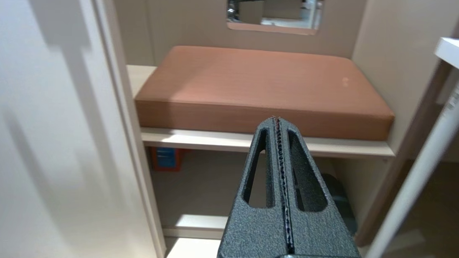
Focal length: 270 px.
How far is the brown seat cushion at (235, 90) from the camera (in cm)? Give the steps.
True size: about 68.1 cm
Edges: (143, 85), (382, 99)
Apparent size = sqrt((382 - 143)^2 + (99 - 85)^2) = 239 px
Distance from the camera = focal length * true size / apparent size = 270 * 68.1 / 239 = 76.9 cm
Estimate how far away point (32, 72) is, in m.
0.489
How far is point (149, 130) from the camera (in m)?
0.728
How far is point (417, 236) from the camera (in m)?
1.029
